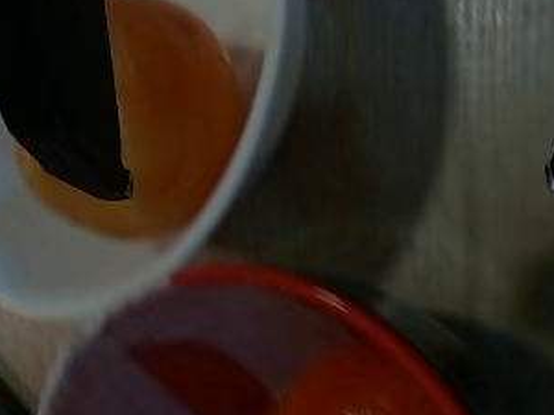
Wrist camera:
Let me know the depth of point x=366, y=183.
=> 0.192 m.
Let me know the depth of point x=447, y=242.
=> 0.181 m.
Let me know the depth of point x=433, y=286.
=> 0.183 m.
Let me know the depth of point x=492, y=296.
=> 0.175 m.
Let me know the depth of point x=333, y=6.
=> 0.193 m.
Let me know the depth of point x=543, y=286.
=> 0.167 m.
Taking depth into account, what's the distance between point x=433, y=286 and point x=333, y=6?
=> 0.075 m.
